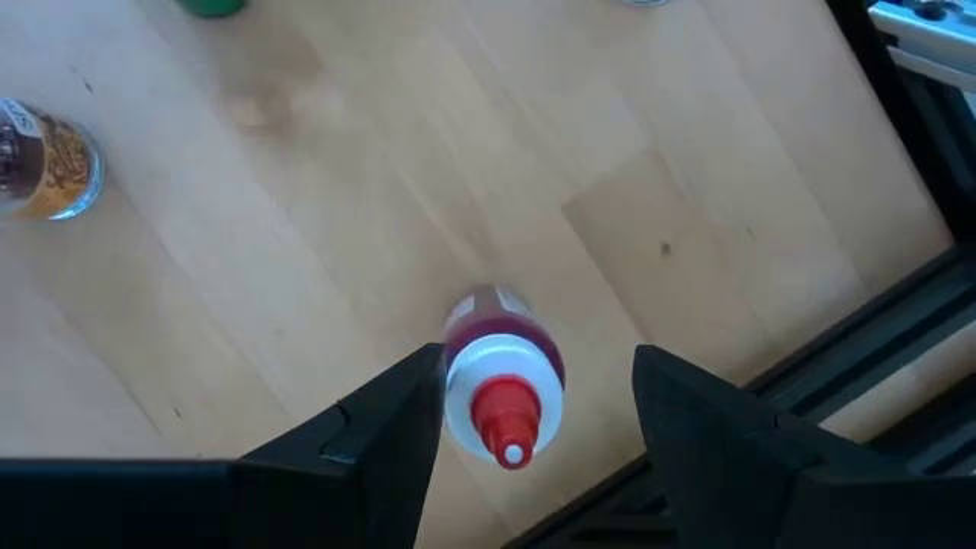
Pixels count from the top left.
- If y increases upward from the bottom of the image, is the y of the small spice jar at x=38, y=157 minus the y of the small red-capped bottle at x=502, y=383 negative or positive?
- Positive
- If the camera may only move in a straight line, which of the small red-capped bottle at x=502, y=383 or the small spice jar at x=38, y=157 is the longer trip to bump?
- The small spice jar
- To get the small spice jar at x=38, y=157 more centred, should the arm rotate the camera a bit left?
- Yes
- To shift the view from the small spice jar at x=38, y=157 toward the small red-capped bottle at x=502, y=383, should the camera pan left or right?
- Right
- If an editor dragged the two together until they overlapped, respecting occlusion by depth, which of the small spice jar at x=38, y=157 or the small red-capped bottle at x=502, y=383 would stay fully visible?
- The small red-capped bottle
